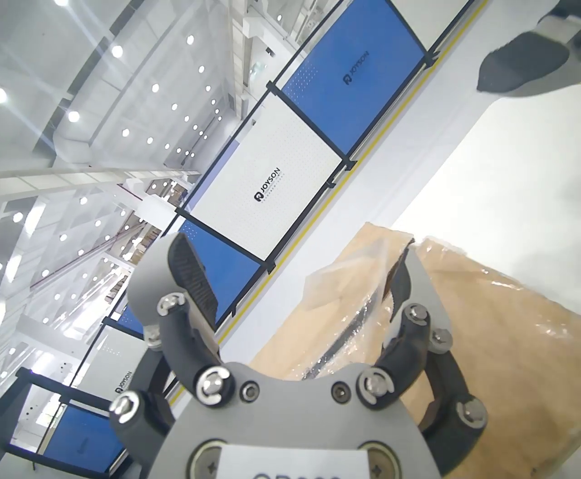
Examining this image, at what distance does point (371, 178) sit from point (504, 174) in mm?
1672

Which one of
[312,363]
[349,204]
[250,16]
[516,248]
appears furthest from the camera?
[250,16]

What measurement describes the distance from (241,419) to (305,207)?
2.410m

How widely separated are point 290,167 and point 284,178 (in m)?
0.128

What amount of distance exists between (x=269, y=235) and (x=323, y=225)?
2.074 feet

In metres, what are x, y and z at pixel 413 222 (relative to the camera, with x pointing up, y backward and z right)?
(0.035, -0.438, 0.242)

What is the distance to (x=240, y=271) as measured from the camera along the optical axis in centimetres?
238.7

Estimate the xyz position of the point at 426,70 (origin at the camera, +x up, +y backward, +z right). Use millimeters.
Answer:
(1891, -2282, 1468)

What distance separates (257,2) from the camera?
4.707 meters

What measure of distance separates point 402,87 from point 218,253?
2780 millimetres

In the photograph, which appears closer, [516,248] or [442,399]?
[442,399]

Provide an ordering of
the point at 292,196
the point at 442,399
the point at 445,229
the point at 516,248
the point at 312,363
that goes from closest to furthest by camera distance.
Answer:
1. the point at 442,399
2. the point at 312,363
3. the point at 516,248
4. the point at 445,229
5. the point at 292,196

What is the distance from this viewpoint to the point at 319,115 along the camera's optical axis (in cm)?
223.3

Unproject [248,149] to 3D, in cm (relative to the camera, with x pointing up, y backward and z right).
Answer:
(88.3, -210.3, -45.7)

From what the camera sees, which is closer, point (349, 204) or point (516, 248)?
point (516, 248)

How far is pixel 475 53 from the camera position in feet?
5.624

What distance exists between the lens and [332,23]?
2.030 meters

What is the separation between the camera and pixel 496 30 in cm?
162.8

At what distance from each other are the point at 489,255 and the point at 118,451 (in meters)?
4.116

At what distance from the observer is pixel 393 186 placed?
1.611 meters

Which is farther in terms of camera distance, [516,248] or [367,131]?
[367,131]

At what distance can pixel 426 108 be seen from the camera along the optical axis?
1867 mm

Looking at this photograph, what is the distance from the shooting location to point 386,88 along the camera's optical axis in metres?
2.357
